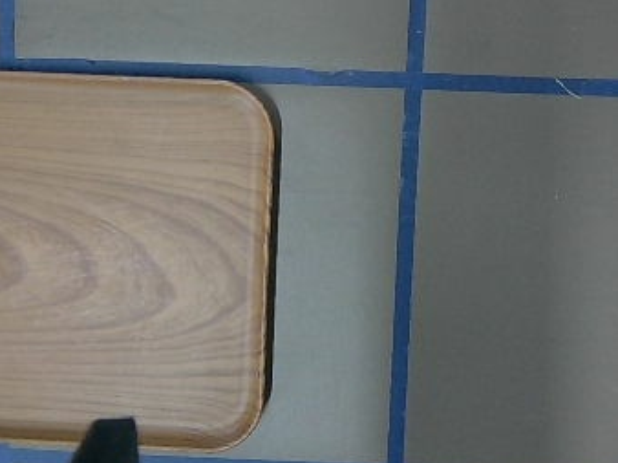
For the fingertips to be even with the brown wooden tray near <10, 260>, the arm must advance 35 centimeters.
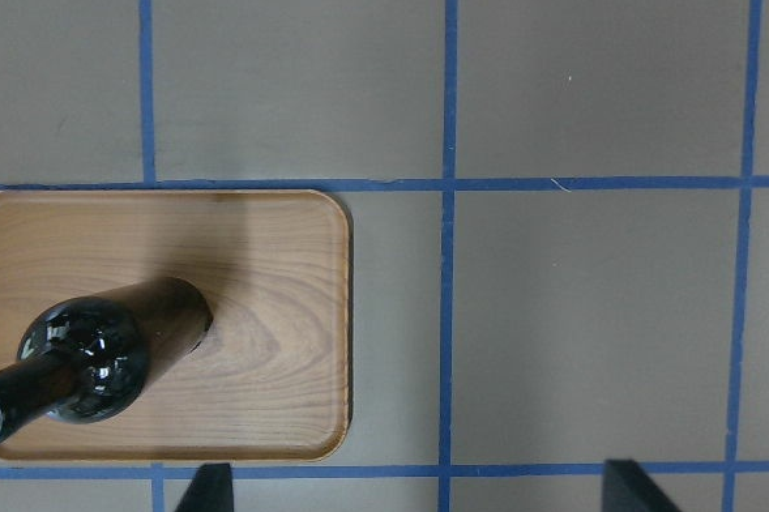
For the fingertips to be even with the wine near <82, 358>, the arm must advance 16 centimeters.
